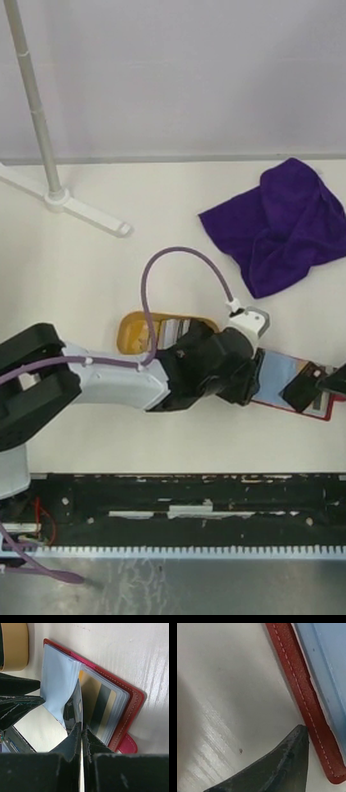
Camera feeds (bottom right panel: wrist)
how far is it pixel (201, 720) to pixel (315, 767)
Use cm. 5.8 cm
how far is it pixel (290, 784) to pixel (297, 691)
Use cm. 6.4 cm
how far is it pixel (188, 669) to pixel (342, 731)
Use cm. 7.5 cm
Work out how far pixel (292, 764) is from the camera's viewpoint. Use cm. 9.7 cm
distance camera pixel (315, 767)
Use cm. 15.5 cm
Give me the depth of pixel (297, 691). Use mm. 147 mm
